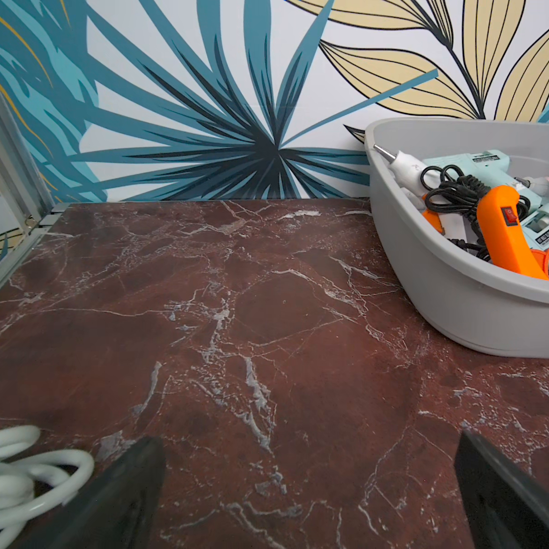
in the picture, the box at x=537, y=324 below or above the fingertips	Above.
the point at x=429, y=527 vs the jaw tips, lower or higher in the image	Lower.
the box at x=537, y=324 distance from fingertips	17.7 centimeters.
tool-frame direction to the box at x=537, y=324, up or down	Down.
